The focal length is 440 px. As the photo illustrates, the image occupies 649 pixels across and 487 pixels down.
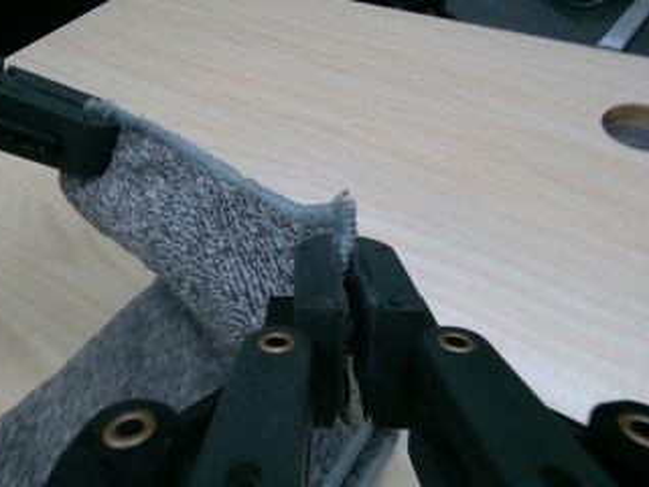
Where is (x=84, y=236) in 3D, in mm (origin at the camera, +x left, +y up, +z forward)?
(156, 5, 277)

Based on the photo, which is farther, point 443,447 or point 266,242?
point 266,242

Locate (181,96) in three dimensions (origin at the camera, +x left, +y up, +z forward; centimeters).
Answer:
(12.1, 12.4, 36.5)

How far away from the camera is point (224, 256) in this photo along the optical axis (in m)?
0.106

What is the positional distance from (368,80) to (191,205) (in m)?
0.274

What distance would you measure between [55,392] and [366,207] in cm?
19.0

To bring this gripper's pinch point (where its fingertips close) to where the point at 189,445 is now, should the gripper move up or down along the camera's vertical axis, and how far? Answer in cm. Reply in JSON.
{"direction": "down", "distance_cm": 2.1}

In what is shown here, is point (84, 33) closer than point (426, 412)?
No

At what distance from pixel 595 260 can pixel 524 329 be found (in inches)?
2.35

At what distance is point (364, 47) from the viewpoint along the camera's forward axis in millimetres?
387

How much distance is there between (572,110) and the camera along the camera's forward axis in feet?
1.028

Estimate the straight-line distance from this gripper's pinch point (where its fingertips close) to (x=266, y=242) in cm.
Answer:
2.0

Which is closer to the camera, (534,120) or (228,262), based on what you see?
(228,262)

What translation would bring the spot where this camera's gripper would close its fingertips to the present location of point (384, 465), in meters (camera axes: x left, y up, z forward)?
(-0.021, -0.085, 0.069)

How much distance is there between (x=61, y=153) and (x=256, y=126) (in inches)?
7.58

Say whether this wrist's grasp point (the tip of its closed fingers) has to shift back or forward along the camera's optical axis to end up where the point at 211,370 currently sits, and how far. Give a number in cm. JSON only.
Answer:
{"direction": "forward", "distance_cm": 7.8}

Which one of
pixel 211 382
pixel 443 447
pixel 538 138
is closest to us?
pixel 443 447

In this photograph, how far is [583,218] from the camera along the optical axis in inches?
10.04

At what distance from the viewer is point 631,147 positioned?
0.287m

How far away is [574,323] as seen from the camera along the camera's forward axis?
8.53 inches

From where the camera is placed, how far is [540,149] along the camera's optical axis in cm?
29.2

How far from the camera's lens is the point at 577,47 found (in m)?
0.362

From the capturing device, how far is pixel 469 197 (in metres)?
0.271

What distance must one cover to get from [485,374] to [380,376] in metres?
0.018

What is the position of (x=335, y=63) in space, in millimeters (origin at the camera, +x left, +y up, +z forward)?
(-9, 153, 376)

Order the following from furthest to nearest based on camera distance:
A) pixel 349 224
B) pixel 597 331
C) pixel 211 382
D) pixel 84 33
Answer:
1. pixel 84 33
2. pixel 597 331
3. pixel 211 382
4. pixel 349 224

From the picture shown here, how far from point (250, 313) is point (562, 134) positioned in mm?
278
